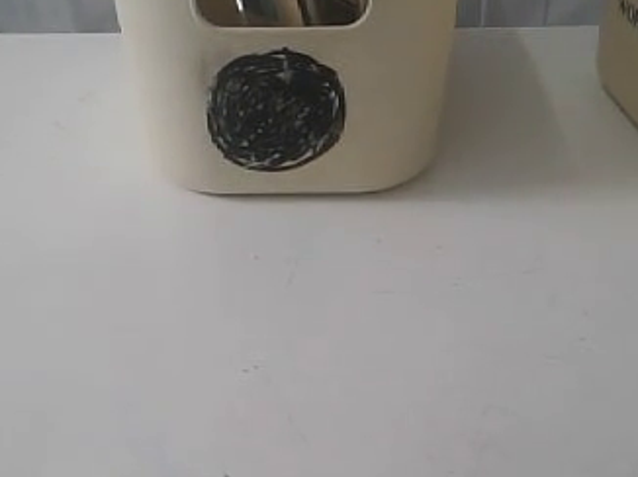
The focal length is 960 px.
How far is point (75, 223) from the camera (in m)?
0.487
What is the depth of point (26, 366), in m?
0.393
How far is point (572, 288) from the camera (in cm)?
43.0
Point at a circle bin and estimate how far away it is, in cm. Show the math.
Pixel: (308, 106)
Endpoints: (126, 46), (451, 46)
Apparent size = 451 - 126 = 325 px
True size ≈ 15.5 cm
Depth = focal length × true size / apparent size = 960 × 15.5 / 325 = 45.8 cm
